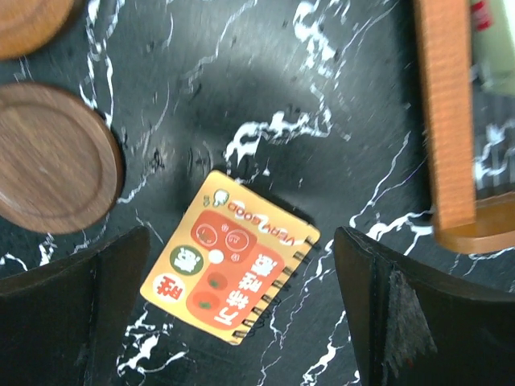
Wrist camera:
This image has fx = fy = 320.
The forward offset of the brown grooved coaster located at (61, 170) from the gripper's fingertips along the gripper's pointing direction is 47 millimetres.
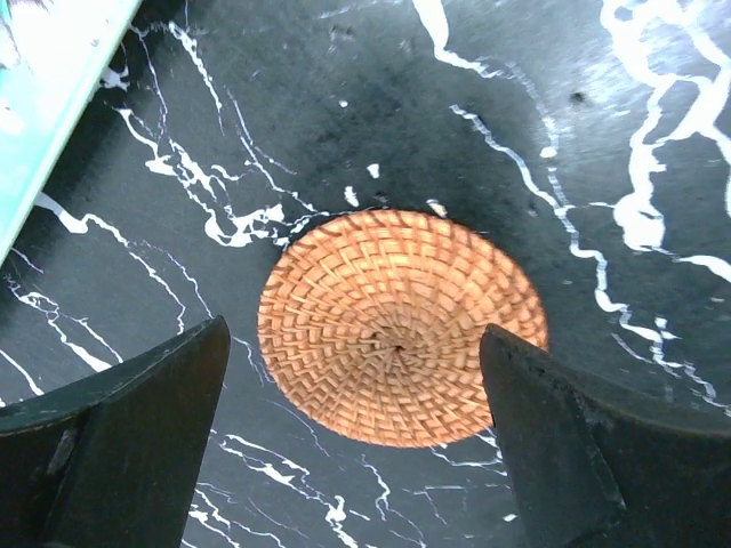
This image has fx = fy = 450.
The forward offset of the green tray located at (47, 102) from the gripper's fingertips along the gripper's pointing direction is 55 millimetres.
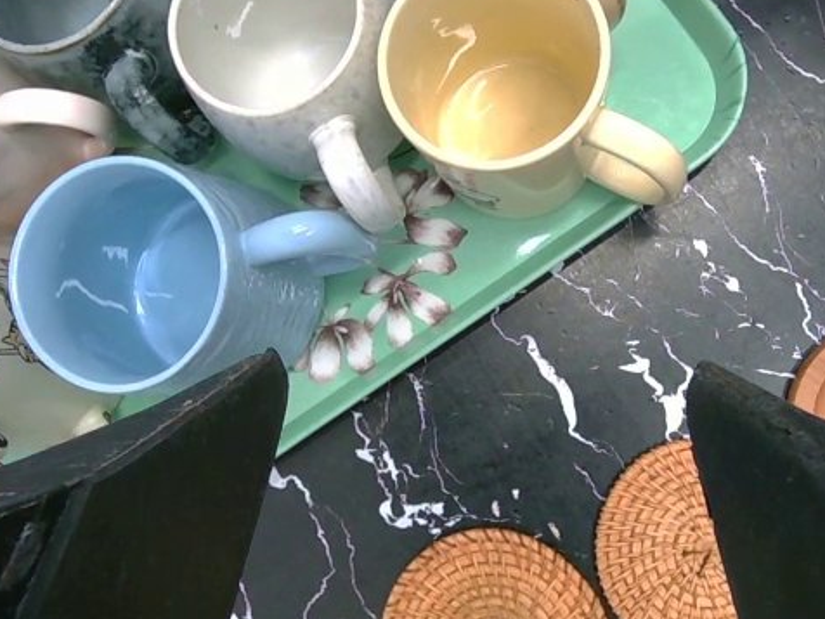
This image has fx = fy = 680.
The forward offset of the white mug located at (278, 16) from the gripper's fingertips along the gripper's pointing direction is 196 millimetres.
